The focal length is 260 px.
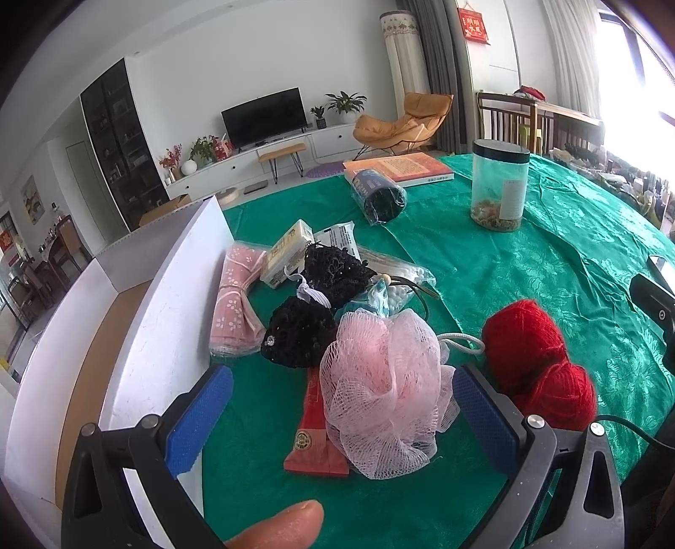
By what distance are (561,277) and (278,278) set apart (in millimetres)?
343

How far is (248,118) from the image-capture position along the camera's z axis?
7.347ft

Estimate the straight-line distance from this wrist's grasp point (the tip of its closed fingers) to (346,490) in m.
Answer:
0.099

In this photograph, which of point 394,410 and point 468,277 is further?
point 468,277

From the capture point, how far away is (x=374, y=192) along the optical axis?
353mm

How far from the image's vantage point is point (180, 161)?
2.359 meters

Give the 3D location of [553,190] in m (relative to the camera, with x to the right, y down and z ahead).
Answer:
(0.464, -0.219, 0.396)

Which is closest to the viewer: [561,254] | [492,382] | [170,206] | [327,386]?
[327,386]

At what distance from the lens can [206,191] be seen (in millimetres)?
2505

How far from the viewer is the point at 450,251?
30.1 cm

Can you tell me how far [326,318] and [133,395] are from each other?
0.489 feet

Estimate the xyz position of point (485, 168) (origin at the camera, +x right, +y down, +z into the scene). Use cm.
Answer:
(18.9, -16.0, 27.7)

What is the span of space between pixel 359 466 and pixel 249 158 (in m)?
2.900

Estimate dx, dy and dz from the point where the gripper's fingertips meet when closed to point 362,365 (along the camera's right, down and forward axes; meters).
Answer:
(0.012, 0.006, 0.006)

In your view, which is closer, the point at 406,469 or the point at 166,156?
the point at 406,469

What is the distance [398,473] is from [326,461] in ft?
0.201

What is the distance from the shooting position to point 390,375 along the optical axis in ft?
0.402

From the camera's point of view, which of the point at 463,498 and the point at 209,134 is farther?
the point at 209,134

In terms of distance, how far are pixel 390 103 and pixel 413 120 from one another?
4.029 ft

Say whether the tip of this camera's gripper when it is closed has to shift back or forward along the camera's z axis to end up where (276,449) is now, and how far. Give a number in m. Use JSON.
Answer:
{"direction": "forward", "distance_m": 0.035}

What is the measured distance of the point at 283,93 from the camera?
2.148 meters

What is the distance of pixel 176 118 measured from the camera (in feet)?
6.679

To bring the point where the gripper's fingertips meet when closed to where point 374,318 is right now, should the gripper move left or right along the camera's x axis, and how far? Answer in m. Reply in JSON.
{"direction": "right", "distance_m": 0.021}

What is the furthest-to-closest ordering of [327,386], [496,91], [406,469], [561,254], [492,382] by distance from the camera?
[496,91]
[561,254]
[492,382]
[327,386]
[406,469]

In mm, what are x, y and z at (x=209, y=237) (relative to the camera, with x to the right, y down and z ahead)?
(-178, -71, 313)

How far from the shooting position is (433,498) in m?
0.120

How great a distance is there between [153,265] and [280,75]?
111.13 inches
